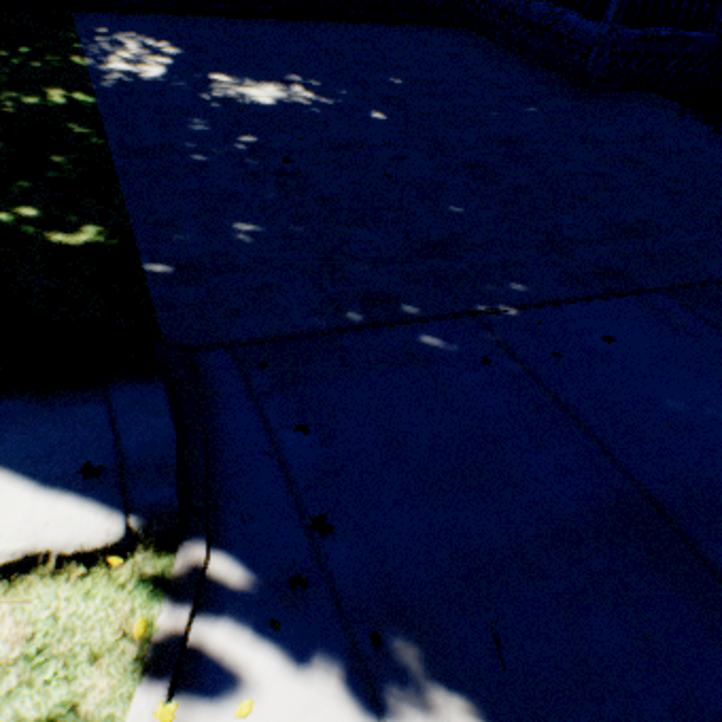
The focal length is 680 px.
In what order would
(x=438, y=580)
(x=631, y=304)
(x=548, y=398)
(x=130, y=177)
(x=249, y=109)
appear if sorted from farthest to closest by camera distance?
1. (x=249, y=109)
2. (x=130, y=177)
3. (x=631, y=304)
4. (x=548, y=398)
5. (x=438, y=580)

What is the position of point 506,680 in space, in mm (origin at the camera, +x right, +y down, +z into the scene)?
(666, 1473, 3474)

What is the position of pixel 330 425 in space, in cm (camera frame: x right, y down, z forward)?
(-21, 40, 450)

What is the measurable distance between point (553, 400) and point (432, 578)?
1868 millimetres

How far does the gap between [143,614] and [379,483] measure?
5.00 ft

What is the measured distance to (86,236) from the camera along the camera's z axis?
5.84 meters

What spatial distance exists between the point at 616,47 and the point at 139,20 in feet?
28.4

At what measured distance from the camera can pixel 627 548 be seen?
4182 millimetres

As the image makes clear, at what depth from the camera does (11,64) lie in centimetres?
893

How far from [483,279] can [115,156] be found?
423 cm

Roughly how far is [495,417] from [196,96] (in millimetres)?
6658

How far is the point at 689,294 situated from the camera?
6.75 metres

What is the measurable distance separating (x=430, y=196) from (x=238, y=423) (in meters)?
4.24

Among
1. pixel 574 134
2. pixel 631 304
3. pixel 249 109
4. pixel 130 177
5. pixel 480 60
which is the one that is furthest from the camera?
pixel 480 60

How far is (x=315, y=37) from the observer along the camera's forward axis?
12452 millimetres

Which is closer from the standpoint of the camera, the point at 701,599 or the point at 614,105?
the point at 701,599

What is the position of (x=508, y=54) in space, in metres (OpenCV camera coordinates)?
(3.00, -6.30, 13.48)

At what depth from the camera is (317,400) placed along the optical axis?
15.4 ft

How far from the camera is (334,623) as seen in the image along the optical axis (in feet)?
11.5

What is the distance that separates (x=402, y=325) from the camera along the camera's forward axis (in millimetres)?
5584

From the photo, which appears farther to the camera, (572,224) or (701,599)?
(572,224)

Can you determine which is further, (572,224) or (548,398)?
(572,224)

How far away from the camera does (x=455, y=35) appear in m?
14.2
